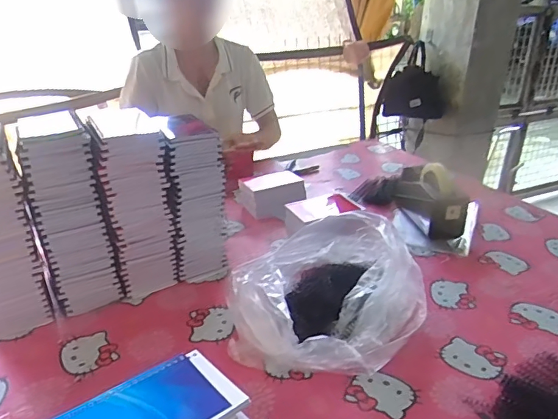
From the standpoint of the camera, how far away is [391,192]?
1183 millimetres

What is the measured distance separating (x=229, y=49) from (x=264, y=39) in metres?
0.616

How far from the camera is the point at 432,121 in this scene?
223.0 centimetres

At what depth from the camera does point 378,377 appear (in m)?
0.631

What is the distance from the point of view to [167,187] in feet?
2.385

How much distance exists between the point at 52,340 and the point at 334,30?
186.4 centimetres

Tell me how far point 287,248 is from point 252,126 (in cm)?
86.4

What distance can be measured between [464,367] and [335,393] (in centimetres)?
18.8

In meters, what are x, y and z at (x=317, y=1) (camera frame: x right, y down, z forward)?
(0.177, -0.950, 2.142)

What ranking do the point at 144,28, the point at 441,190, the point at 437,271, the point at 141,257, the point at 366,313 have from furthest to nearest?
the point at 144,28, the point at 441,190, the point at 437,271, the point at 141,257, the point at 366,313

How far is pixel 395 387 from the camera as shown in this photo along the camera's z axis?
61.8cm

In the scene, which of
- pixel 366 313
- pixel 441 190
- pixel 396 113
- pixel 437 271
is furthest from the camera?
pixel 396 113

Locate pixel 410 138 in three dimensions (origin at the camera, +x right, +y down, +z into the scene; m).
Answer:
(0.661, -0.358, 2.364)

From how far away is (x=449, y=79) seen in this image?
218.0 cm

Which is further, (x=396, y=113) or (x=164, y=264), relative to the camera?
(x=396, y=113)

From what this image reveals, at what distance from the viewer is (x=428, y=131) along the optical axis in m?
2.272

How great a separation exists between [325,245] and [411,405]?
29.4 centimetres

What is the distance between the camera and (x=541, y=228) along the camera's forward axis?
3.510 ft

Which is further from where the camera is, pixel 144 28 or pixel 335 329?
pixel 144 28

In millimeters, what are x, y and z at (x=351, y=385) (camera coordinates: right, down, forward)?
(95, 233, 621)

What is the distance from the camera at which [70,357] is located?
0.662m

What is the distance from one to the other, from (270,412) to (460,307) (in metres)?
0.373
